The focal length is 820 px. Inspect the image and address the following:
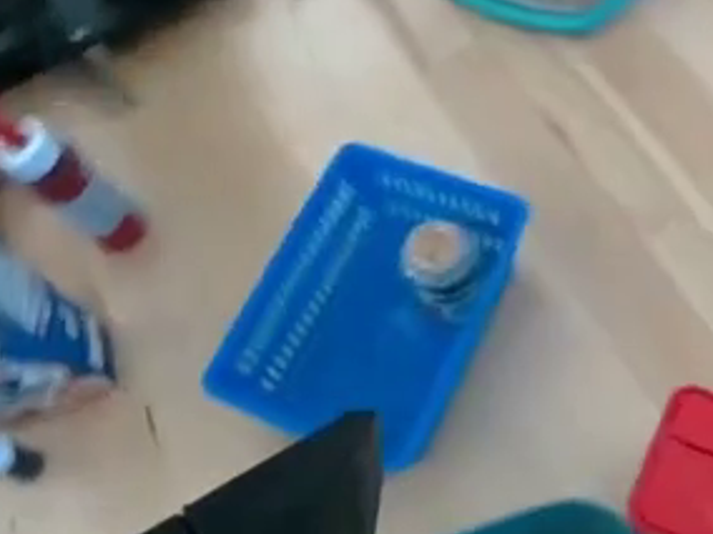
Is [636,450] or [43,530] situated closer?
[636,450]

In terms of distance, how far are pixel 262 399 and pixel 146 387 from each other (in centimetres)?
9.6

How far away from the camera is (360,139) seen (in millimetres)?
527

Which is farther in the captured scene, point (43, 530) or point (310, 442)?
point (43, 530)

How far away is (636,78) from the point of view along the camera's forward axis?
487 millimetres

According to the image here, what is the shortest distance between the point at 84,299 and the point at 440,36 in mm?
277

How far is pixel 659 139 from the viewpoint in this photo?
46.5cm

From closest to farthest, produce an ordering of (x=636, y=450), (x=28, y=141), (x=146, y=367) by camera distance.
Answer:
(x=636, y=450) < (x=28, y=141) < (x=146, y=367)

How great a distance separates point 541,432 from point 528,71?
234 millimetres

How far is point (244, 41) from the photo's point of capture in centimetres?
59.2

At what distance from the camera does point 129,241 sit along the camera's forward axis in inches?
21.05

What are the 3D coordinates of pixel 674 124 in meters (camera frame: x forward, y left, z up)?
(0.466, -0.188, 0.086)

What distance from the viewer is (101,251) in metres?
0.545

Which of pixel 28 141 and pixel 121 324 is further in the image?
pixel 121 324

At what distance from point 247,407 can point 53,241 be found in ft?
0.725

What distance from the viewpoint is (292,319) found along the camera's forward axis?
0.452 m

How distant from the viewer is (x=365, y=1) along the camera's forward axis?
57.7 cm

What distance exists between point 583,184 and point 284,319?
186 millimetres

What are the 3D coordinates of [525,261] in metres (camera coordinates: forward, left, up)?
(0.456, -0.096, 0.003)

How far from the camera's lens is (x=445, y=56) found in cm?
53.7

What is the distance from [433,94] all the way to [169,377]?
23.4 cm

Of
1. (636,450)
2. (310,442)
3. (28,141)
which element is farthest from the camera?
(28,141)

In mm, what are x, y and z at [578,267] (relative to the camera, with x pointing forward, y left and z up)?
(445, -124, 0)
